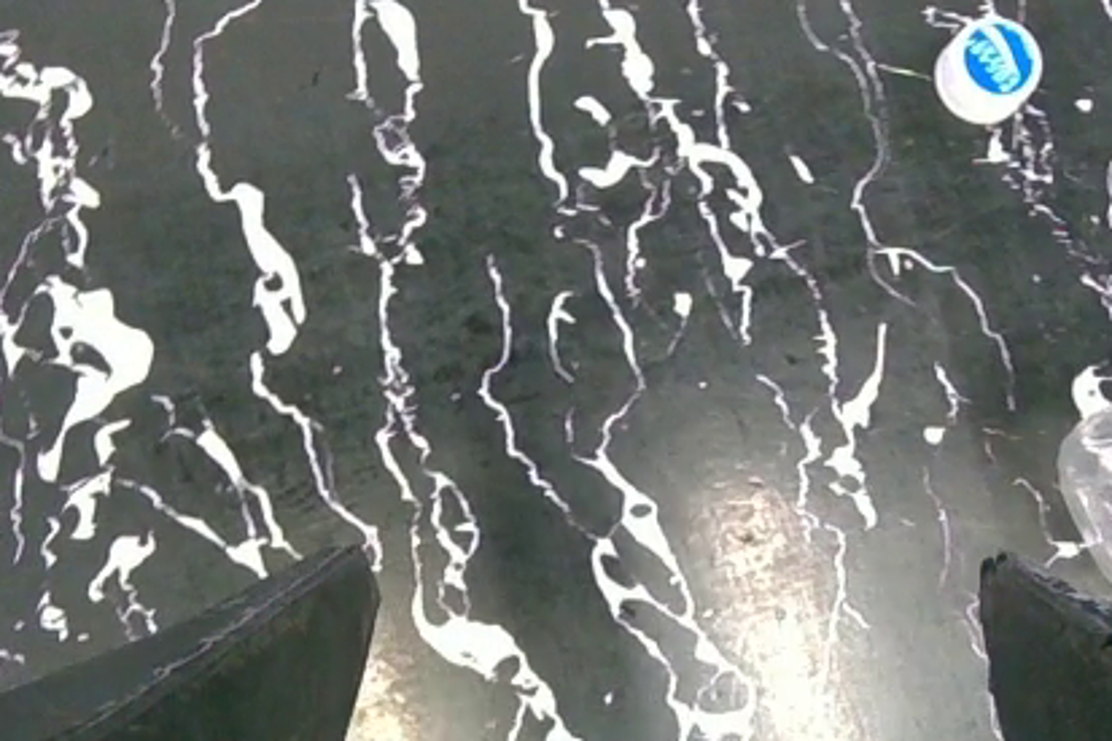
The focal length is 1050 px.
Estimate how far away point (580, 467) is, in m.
0.322
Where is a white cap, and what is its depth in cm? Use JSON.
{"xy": [992, 63], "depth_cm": 33.5}
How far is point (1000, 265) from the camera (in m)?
0.346
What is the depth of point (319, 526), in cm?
31.1
